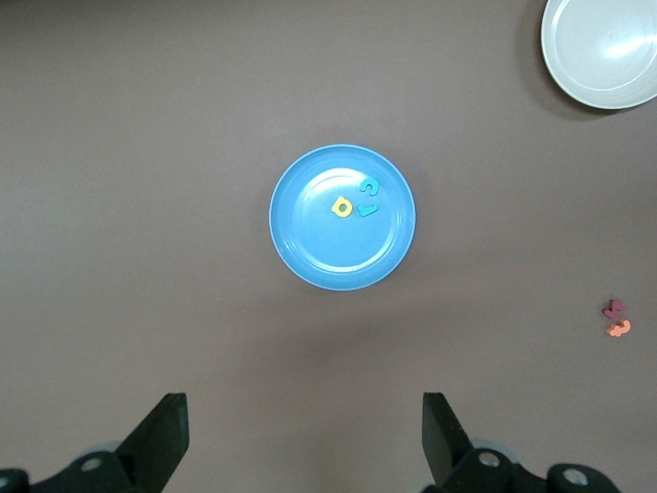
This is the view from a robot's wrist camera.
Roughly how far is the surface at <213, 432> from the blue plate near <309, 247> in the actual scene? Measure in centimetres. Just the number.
32.7

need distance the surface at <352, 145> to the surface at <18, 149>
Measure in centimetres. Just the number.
47.1

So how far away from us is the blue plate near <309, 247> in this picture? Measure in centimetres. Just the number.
56.0

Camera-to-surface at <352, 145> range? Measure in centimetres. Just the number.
52.2

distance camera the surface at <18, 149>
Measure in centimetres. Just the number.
55.8

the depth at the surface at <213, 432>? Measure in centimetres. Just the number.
61.0

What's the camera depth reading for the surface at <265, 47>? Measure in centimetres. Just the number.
53.3

